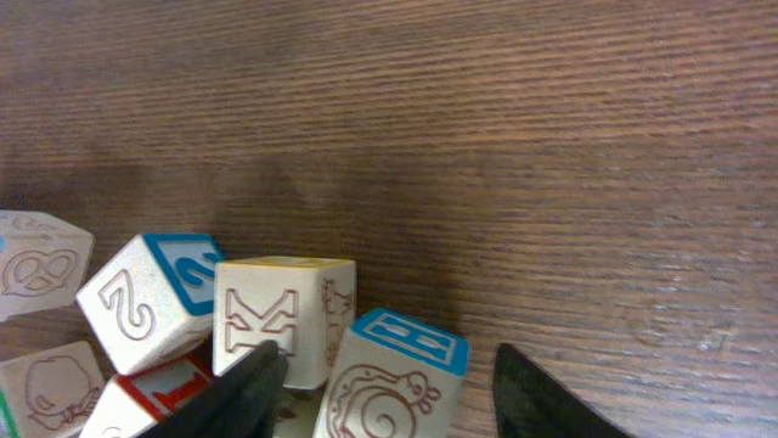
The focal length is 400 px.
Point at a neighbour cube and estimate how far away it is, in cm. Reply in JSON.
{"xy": [147, 297], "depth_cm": 11.2}
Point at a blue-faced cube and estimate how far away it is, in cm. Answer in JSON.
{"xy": [401, 364], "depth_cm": 9.3}
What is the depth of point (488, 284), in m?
0.118
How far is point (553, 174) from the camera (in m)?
0.115
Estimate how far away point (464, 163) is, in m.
0.122
